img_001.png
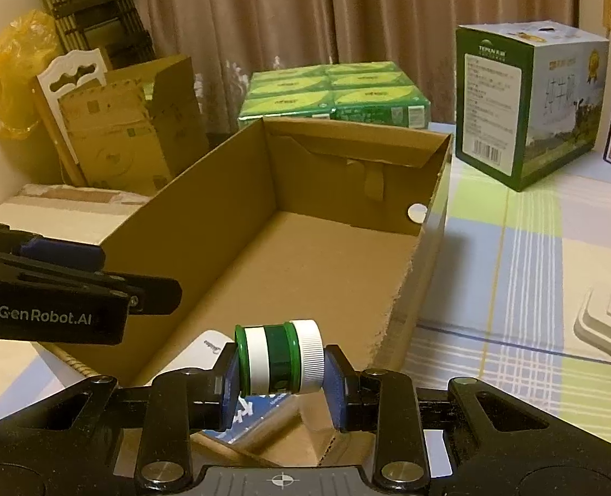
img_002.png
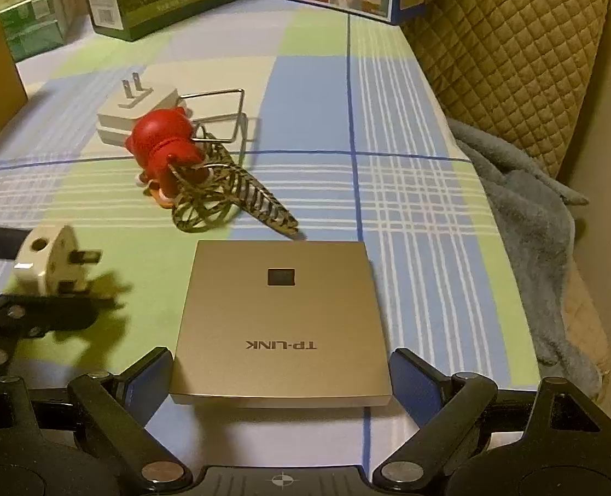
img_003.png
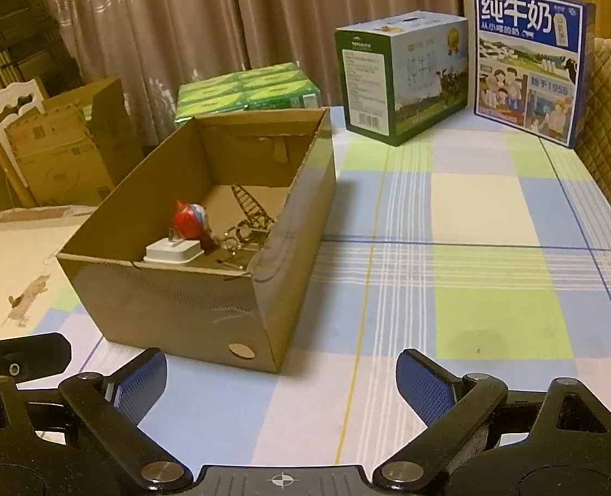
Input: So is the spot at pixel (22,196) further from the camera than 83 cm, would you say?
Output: yes
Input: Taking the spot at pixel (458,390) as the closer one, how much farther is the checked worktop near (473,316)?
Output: That's about 31.0 cm.
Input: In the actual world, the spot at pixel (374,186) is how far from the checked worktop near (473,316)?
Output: I'd say 27.7 cm.
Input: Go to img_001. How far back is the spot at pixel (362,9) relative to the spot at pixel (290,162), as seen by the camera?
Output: Something like 81.9 cm.
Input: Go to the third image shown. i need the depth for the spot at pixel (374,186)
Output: The depth is 61.0 cm.
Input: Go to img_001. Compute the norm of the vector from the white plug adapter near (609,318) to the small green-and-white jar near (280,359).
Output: The distance is about 32.3 cm.
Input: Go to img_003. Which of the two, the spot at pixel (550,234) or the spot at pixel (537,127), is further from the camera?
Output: The spot at pixel (537,127) is more distant.
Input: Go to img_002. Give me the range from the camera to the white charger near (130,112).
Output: It's 28.7 cm away.
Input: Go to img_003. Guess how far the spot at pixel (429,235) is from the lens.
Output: Estimated at 51.1 cm.
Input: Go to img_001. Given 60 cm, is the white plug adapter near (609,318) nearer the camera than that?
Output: yes
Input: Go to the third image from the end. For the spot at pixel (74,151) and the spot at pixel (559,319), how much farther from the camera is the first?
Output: The spot at pixel (74,151) sits 88.9 cm further back.
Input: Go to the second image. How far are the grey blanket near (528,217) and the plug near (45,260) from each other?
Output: Approximately 61.5 cm.
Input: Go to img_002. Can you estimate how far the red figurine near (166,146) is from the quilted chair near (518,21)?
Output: It comes to 61.1 cm.
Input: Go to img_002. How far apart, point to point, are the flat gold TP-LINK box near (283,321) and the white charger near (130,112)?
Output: That's roughly 22.9 cm.
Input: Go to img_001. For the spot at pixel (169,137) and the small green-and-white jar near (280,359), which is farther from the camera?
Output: The spot at pixel (169,137) is more distant.
